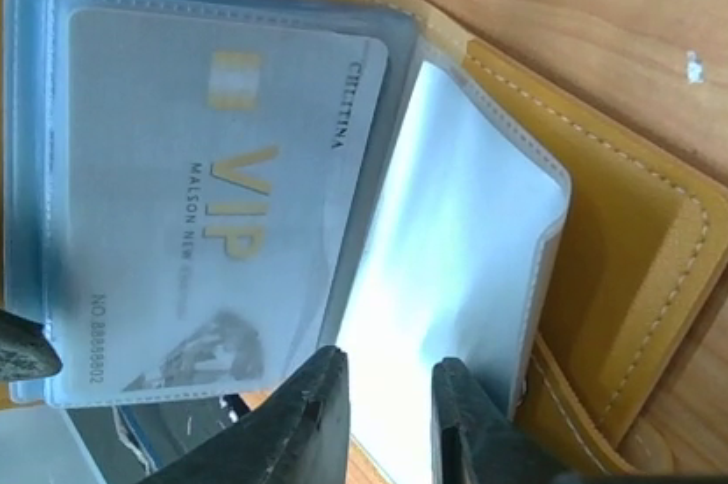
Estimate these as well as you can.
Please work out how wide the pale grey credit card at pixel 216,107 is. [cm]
About 5.6 cm
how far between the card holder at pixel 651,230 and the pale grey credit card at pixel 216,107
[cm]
About 7.8 cm
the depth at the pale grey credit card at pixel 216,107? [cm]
About 13.4 cm
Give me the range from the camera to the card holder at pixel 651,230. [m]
About 0.115 m
